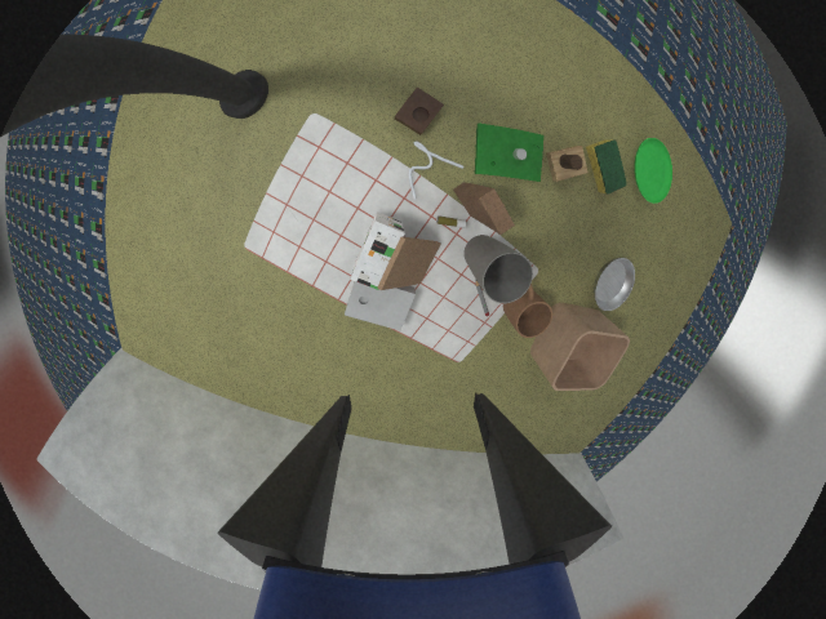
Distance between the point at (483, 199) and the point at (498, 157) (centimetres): 16.5
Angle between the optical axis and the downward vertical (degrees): 29
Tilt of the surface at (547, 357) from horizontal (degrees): 90
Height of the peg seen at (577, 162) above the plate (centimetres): 3.8
